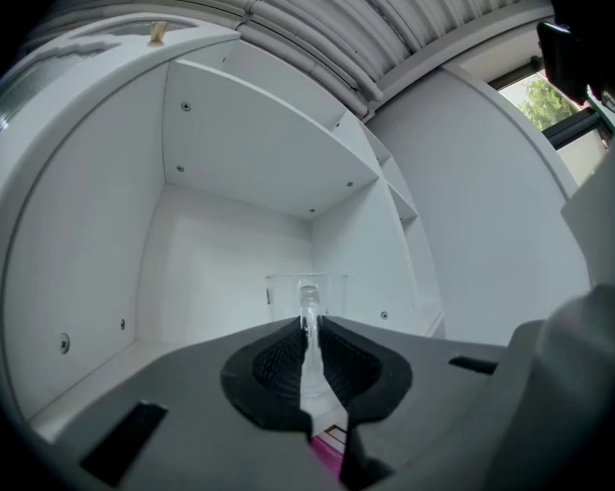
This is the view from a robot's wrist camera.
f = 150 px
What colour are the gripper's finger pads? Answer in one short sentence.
The gripper's finger pads are black.
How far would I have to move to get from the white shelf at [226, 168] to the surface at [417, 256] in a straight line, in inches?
about 23.2 inches
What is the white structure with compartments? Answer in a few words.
A shelving unit
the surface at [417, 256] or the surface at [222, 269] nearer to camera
the surface at [222, 269]
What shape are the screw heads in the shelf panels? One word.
Round
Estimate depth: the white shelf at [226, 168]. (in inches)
about 9.5 inches
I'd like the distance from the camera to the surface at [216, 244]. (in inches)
about 11.2 inches
